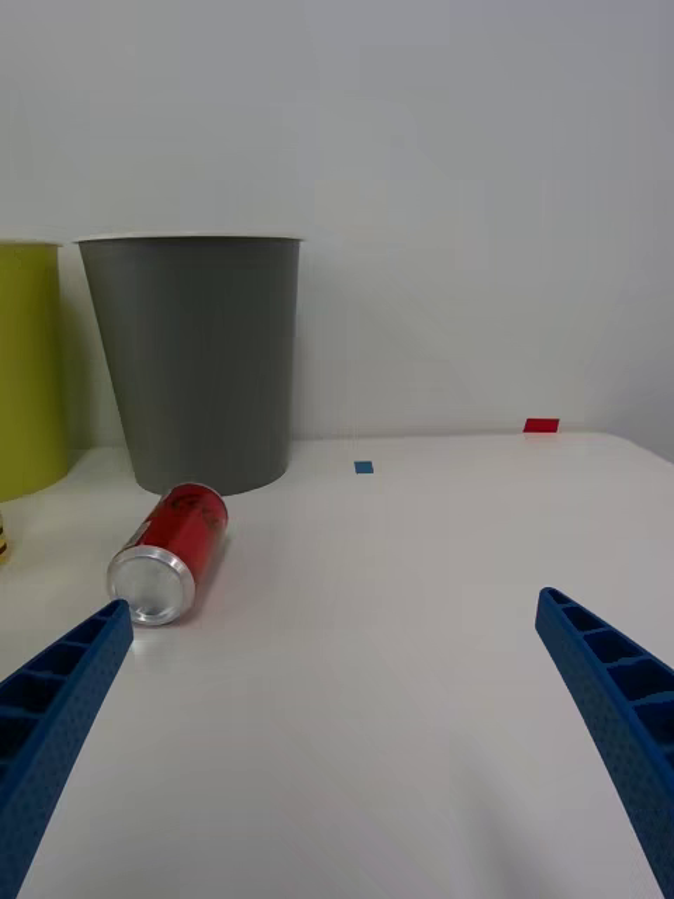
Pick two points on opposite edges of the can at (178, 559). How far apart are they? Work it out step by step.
Real span ≈ 5.1 cm
Opposite edges: (139, 528), (204, 581)
Span in the image = √((204 − 139)² + (581 − 528)²) = 84 px
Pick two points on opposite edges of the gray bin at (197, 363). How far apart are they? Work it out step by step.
Real span ≈ 16.9 cm
Opposite edges: (107, 365), (292, 365)
Span in the image = 292 − 107 = 185 px
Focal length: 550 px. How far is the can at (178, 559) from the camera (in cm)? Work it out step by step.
Distance = focal length × real span ÷ span in the image = 550 × 5.1 ÷ 84 = 33.4 cm
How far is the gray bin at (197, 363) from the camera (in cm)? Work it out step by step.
Distance = focal length × real span ÷ span in the image = 550 × 16.9 ÷ 185 = 50.2 cm
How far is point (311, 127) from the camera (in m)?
0.572
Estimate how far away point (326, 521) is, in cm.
46.5
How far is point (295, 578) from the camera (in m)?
0.381
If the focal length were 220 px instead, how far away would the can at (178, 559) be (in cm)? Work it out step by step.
Distance = focal length × real span ÷ span in the image = 220 × 5.1 ÷ 84 = 13.4 cm
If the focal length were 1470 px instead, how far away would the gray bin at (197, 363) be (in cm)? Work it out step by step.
Distance = focal length × real span ÷ span in the image = 1470 × 16.9 ÷ 185 = 134.3 cm
